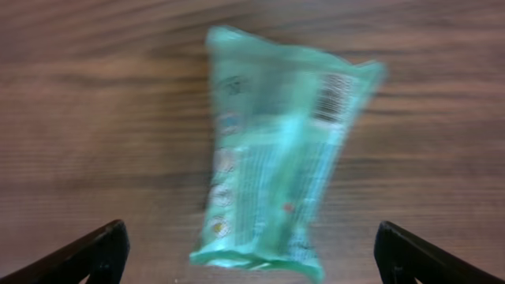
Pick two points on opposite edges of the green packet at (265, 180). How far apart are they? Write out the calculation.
Real span: about 12.3 cm
Edges: (245, 268), (297, 46)
Apparent span = sqrt((297 - 245)^2 + (268 - 46)^2) = 228 px
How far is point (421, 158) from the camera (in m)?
0.151
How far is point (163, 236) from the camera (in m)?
0.178
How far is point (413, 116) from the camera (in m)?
0.143
